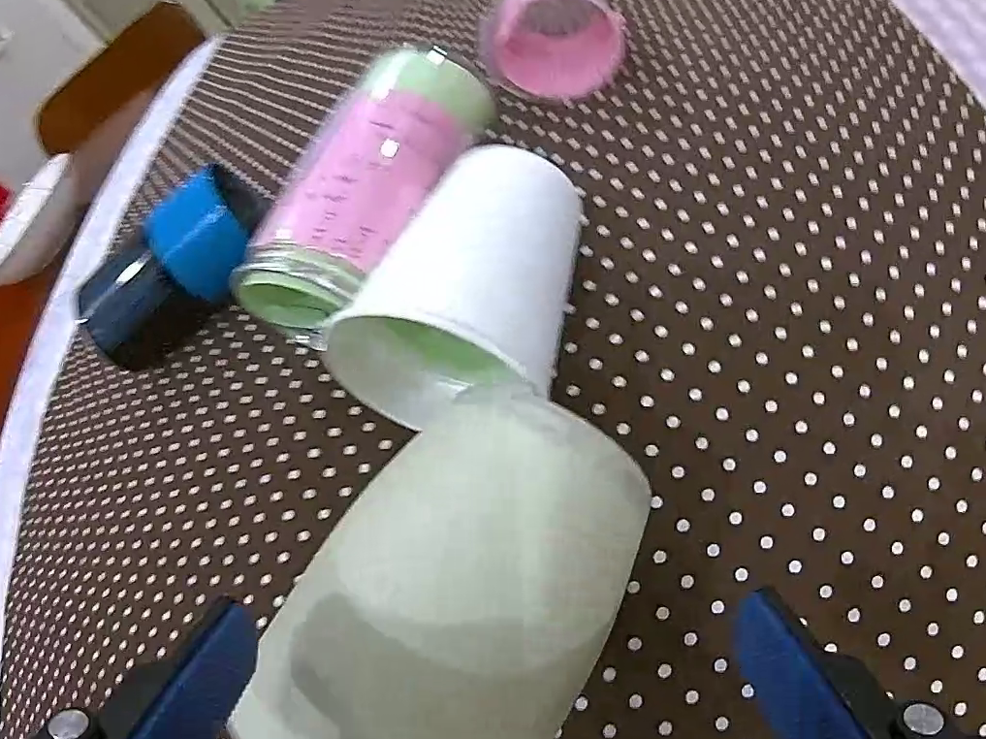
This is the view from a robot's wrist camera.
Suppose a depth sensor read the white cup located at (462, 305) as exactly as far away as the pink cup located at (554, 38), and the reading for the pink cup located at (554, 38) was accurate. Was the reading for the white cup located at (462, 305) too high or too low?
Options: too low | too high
too high
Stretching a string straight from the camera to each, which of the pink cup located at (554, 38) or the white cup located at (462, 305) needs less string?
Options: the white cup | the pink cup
the white cup
